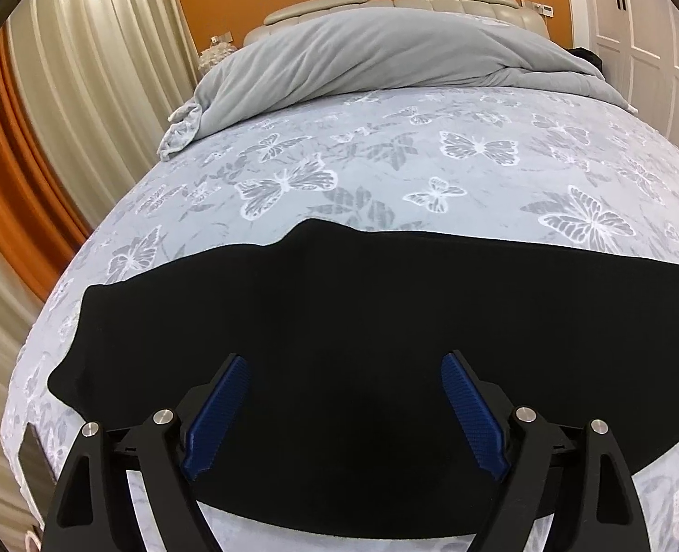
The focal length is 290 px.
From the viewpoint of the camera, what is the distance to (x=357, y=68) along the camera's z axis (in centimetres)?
63.6

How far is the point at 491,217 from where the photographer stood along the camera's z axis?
25.5 cm

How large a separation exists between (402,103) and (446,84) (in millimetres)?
225

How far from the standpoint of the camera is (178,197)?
469 mm

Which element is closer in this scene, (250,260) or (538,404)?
(538,404)

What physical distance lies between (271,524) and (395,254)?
21.4 cm

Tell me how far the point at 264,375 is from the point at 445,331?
12.5 cm

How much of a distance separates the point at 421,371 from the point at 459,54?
839mm

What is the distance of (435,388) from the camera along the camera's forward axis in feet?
0.52

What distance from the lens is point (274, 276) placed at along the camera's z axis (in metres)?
0.23

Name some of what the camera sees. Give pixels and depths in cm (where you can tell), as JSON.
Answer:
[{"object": "padded cream headboard", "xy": [389, 2]}, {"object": "bed", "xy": [435, 187], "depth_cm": 30.6}, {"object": "grey duvet", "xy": [367, 61], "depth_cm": 61.5}]

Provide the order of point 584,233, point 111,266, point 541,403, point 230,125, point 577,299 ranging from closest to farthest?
point 541,403 < point 577,299 < point 584,233 < point 111,266 < point 230,125

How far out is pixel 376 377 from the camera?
6.70 inches

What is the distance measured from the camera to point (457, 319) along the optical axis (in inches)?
7.14

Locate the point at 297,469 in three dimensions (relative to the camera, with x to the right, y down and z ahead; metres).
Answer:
(-0.025, 0.113, 0.141)

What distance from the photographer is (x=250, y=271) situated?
0.781 ft

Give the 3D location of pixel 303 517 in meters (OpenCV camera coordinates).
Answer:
(-0.021, 0.136, 0.120)

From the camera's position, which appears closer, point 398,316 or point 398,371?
point 398,371
